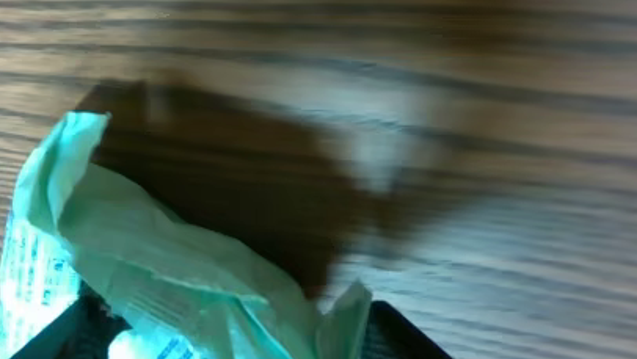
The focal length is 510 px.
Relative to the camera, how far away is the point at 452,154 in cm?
8.9

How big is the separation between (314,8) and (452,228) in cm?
4.8

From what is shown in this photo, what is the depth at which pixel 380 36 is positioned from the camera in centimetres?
7.8

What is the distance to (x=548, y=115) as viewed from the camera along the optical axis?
8.2cm

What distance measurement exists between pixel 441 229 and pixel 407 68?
0.034 metres

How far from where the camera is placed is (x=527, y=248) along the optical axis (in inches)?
3.90

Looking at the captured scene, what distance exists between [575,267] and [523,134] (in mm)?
31

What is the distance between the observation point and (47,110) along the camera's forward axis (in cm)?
9.5

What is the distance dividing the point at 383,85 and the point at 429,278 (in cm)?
4.5

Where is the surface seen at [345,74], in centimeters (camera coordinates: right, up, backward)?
(0.4, 1.7, -8.2)

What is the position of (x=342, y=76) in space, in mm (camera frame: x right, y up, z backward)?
(4, 17, -82)

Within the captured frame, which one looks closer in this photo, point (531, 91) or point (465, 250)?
point (531, 91)

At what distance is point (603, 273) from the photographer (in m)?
0.100

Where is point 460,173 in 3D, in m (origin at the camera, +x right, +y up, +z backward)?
(0.024, 0.001, -0.091)

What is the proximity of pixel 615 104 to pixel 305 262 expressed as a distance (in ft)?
0.205

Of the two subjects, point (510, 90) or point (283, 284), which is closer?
point (510, 90)

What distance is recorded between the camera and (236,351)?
0.288 ft

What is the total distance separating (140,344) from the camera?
86 millimetres

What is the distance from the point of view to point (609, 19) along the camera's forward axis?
72 millimetres

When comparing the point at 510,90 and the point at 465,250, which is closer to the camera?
the point at 510,90

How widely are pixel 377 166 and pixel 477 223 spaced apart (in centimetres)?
2.1
